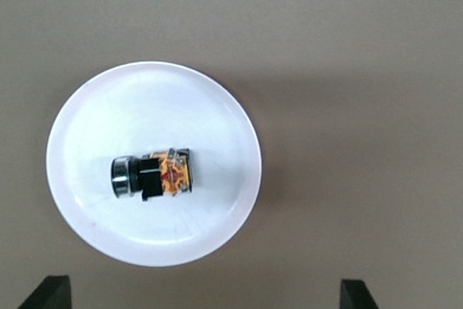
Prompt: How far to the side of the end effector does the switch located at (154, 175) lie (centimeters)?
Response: left 5.8

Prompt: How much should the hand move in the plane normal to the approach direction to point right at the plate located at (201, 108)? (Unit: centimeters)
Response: left 2.0 / up 4.5

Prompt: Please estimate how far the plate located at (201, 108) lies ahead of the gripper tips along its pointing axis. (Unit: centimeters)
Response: 24.5

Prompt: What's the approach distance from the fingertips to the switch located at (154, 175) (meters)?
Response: 0.221

